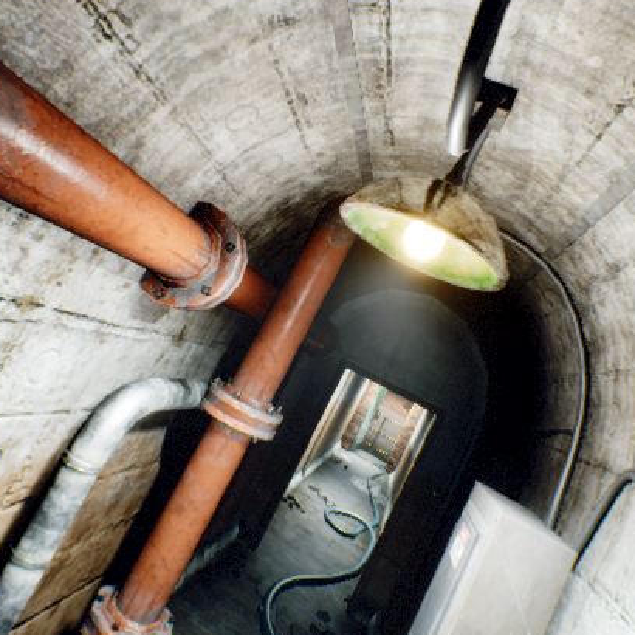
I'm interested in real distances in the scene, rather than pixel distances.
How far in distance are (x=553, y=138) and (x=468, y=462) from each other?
131 inches

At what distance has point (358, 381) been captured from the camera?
37.6 ft

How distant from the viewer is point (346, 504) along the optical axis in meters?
8.94

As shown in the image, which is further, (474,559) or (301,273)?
(301,273)

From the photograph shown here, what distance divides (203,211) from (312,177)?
573 millimetres

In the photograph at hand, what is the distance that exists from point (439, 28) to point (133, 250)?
100cm

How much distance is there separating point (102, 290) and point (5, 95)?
2.83ft

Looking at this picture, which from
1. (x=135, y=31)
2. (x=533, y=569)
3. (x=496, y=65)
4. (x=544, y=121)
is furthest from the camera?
(x=533, y=569)

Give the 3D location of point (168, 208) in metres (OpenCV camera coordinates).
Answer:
(-0.42, -0.31, 1.37)

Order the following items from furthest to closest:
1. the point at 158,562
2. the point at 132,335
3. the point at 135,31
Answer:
the point at 158,562 > the point at 132,335 > the point at 135,31

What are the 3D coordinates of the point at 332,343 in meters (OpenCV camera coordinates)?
(0.13, 0.21, 4.52)

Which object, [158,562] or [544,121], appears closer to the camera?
[544,121]

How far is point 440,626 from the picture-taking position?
171 centimetres

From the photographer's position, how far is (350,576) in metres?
5.93

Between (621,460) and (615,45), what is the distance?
124 centimetres

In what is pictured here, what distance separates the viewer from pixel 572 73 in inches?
45.7

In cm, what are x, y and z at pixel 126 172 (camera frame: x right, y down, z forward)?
(-46, -35, 116)

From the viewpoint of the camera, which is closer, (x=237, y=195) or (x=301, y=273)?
(x=237, y=195)

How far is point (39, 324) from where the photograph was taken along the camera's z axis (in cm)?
141

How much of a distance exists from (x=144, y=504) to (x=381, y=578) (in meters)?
3.27

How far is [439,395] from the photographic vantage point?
5.35m

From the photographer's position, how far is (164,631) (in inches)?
92.3

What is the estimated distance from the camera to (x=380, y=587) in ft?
17.1
